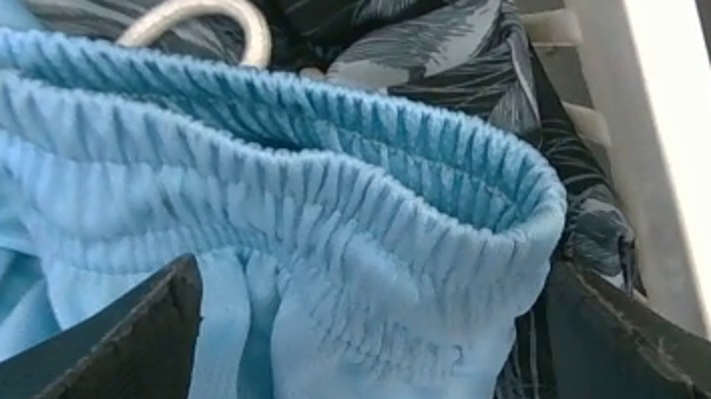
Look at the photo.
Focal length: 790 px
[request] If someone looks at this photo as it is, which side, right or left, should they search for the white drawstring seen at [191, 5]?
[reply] Left.
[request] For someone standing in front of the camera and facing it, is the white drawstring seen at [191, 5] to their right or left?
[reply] Right.
